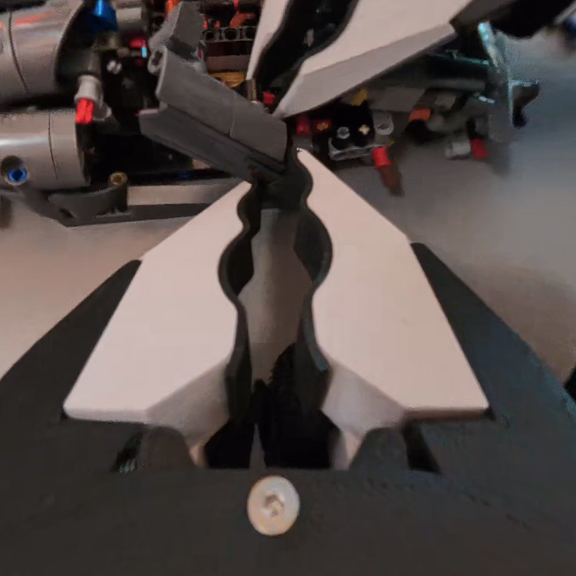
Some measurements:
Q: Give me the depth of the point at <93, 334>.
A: 77 mm
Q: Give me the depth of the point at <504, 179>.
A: 185 mm
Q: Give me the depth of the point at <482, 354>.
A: 76 mm
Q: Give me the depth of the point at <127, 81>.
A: 132 mm
